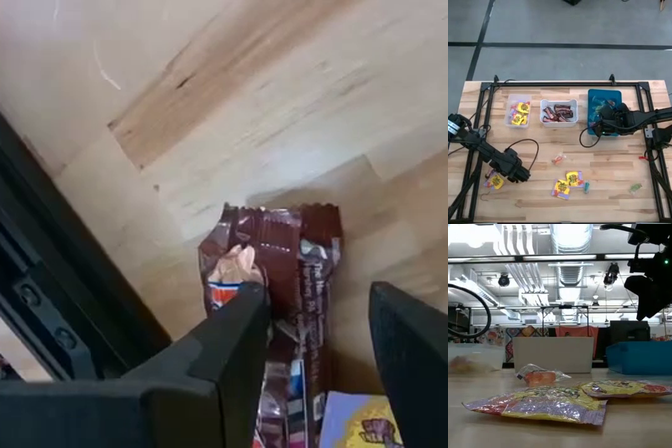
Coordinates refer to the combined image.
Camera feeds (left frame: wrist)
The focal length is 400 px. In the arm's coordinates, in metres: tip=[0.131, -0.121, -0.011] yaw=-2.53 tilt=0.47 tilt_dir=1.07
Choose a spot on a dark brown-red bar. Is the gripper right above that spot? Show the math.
Dark brown-red bar: pixel (286, 267)
Going straight down, the gripper lands at: (320, 297)
Offset right in the picture ≈ -0.007 m
Offset up in the picture ≈ 0.012 m
Picture right, in the arm's axes = (cos(yaw), sin(yaw)) = (cos(-2.53), sin(-2.53)) = (-0.819, -0.574)
Picture up, in the arm's axes = (-sin(yaw), cos(yaw)) = (0.574, -0.819)
Move = offset right × picture right + offset up × picture up = -0.007 × (-0.819, -0.574) + 0.012 × (0.574, -0.819) = (0.013, -0.006) m
Target = tip + move = (0.131, -0.121) + (0.013, -0.006) = (0.144, -0.127) m
Distance to move = √(0.013² + (-0.006)²) = 0.014 m
Lined up (within 0.02 m)? 0.014 < 0.02, so yes
